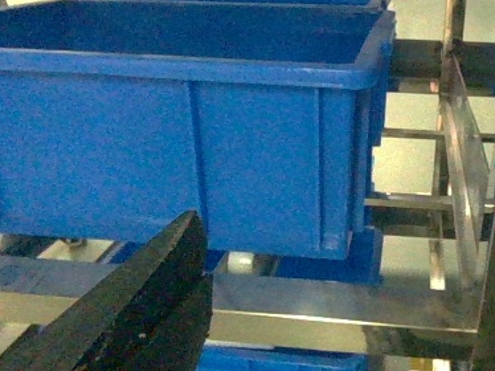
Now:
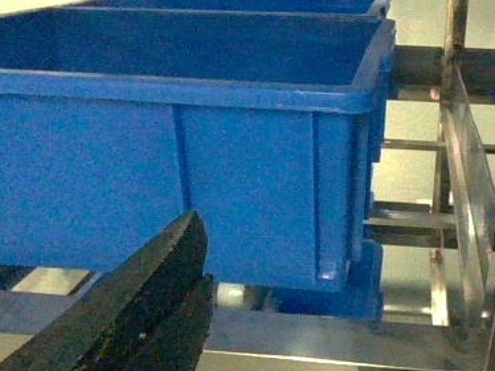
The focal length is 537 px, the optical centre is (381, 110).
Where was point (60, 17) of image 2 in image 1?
[75, 7]
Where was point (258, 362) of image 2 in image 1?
[267, 321]
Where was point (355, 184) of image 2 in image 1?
[357, 159]
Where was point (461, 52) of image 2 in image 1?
[459, 45]
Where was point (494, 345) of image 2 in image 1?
[485, 301]
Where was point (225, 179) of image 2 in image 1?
[236, 152]
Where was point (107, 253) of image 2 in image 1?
[125, 224]
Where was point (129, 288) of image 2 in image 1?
on the gripper
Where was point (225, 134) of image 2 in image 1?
[237, 110]
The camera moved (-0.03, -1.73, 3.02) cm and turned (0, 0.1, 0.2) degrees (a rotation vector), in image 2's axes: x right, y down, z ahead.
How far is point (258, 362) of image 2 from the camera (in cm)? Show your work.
Same point in image 1: (267, 321)
Lens distortion: small
With the camera's turn undone = (267, 321) rotated by (0, -0.1, -0.2) degrees = (267, 321)
Parallax in y = 321 - 362 = -41 px
Pixels from centre = 321 - 110 = 211 px
Depth = (focal length * move down - pixels from centre * move ahead) / parallax = (537 * (-1.73) - 211 * 3.02) / (-41) = (-929.01 - 637.22) / (-41) = -1566.23 / (-41) = 38.2 cm
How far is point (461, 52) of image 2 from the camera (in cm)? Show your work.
Same point in image 1: (459, 45)
Lens distortion: small
With the camera's turn undone = (459, 45) rotated by (0, -0.1, -0.2) degrees = (458, 45)
Parallax in y = 45 - 52 = -7 px, too small to triangulate
Depth by eye: about 104.6 cm
